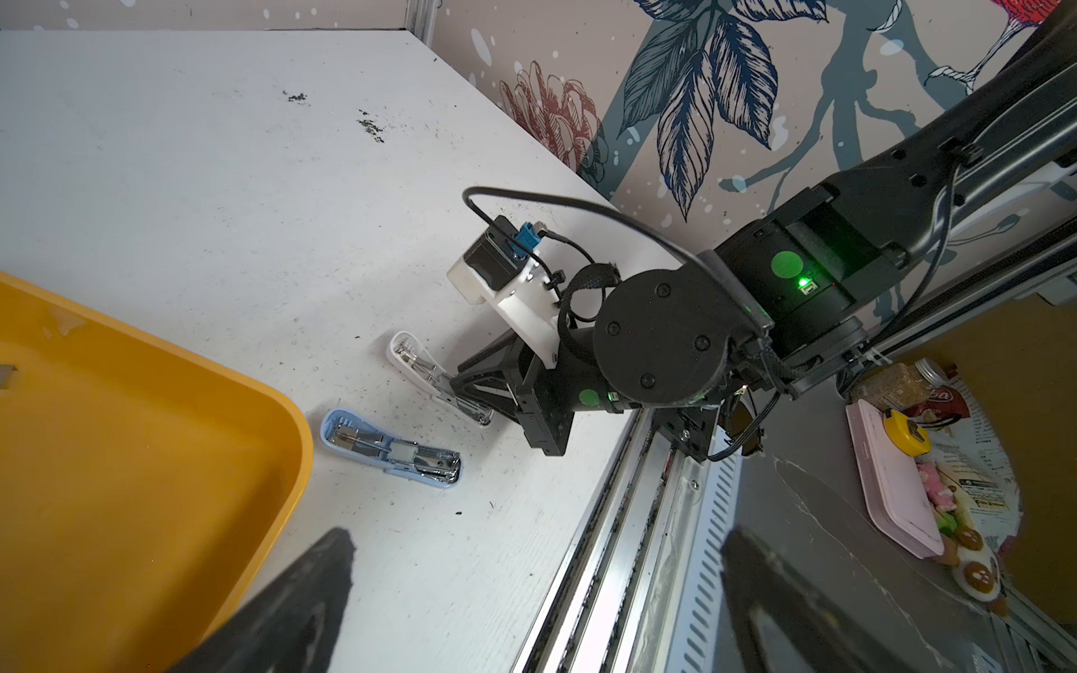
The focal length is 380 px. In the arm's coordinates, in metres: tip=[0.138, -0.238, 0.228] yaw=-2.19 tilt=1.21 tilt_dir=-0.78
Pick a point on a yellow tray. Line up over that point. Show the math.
Yellow tray: at (155, 454)
Where the gripper would land: (400, 628)
Offset right in the picture: about -0.171 m
Offset up in the picture: about 0.081 m
Picture right, in the arm's axes = (cos(yaw), sin(yaw)) = (cos(-2.19), sin(-2.19)) = (-0.580, -0.814)
Picture up, in the arm's axes = (-sin(yaw), cos(yaw)) = (0.814, -0.580)
Move = offset right * picture right + offset up * picture up = -0.171 * (-0.580, -0.814) + 0.081 * (0.814, -0.580) = (0.165, 0.092) m
New position = tip + move = (0.138, -0.238) + (0.165, 0.092) = (0.303, -0.146) m
Length of the move = sqrt(0.165^2 + 0.092^2) = 0.189 m
Already lined up (within 0.02 m)? 0.189 >= 0.02, so no
